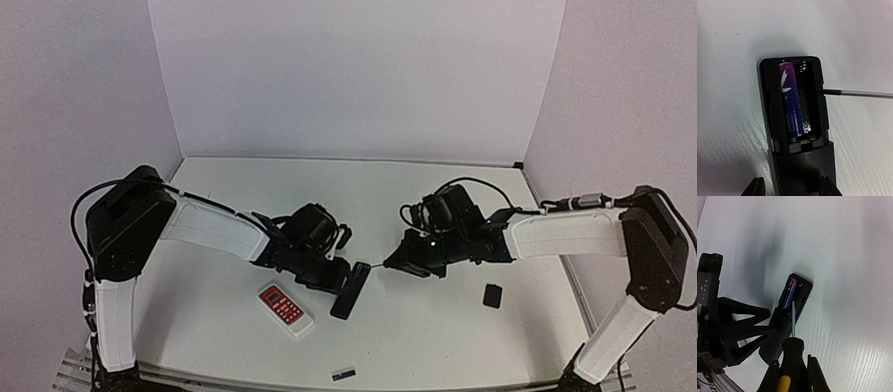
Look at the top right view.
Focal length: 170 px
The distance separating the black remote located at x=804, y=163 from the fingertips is 0.6 inches.
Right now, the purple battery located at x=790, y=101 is 2.0 inches from the gripper tips.
